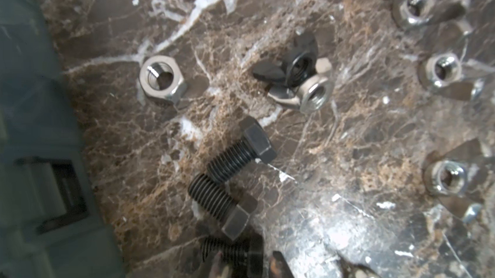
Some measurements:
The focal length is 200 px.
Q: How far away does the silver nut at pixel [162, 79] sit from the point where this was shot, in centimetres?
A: 10.7
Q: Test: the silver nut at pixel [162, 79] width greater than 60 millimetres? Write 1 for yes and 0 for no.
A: 0
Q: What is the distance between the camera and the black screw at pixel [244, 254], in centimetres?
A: 9.8
